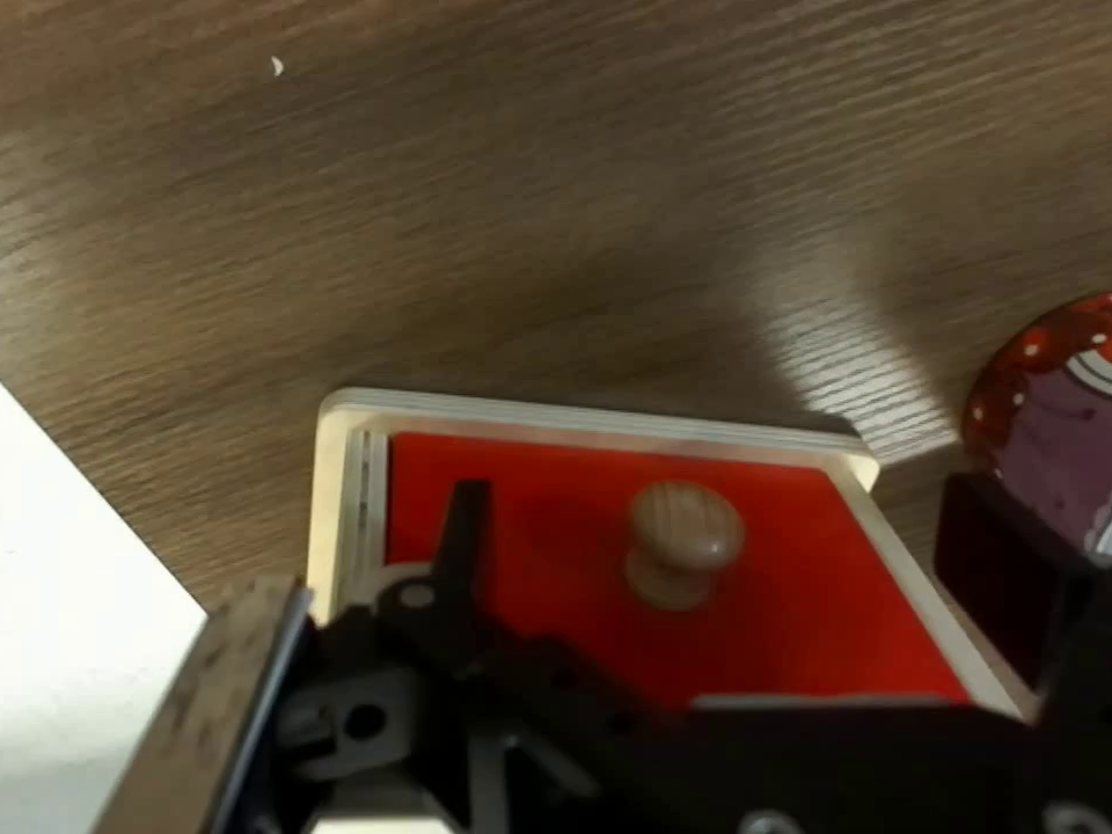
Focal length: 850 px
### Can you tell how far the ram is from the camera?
No ram in view, so I can't say.

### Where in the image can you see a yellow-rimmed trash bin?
I can't answer that: there isn't a yellow-rimmed trash bin in the photo.

